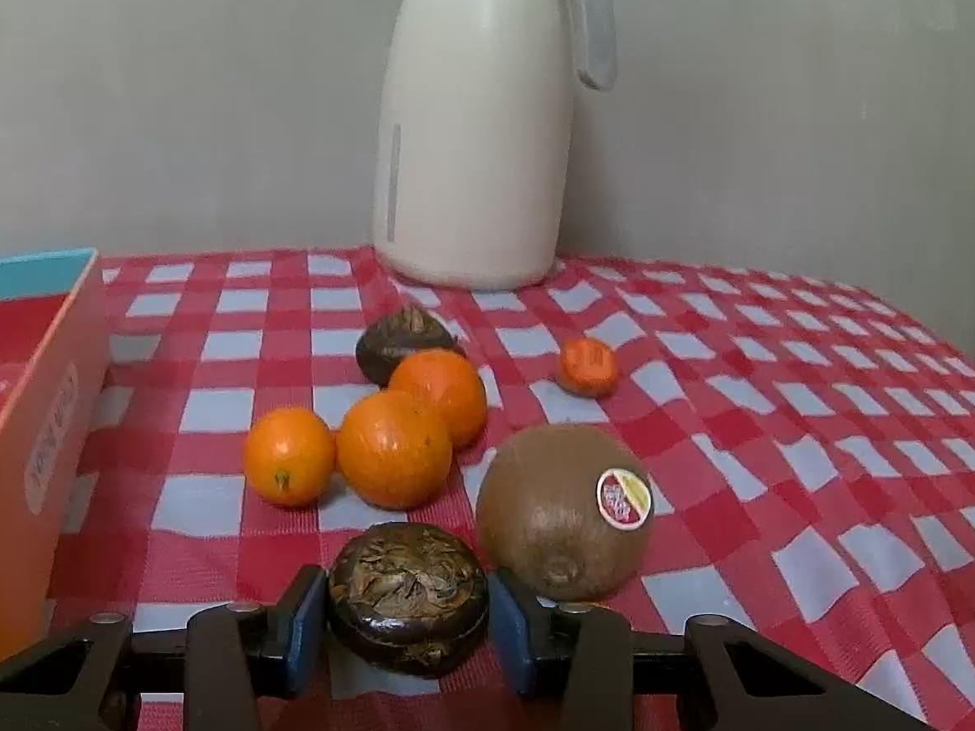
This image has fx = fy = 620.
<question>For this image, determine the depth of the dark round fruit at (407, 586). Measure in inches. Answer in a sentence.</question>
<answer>Looking through the camera, the dark round fruit at (407, 586) is about 5.0 inches away.</answer>
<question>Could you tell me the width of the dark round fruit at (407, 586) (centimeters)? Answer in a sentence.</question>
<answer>Measured across, the dark round fruit at (407, 586) comes to 3.4 centimeters.</answer>
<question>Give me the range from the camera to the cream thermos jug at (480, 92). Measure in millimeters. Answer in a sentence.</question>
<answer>In this image, the depth of the cream thermos jug at (480, 92) is roughly 313 millimeters.</answer>
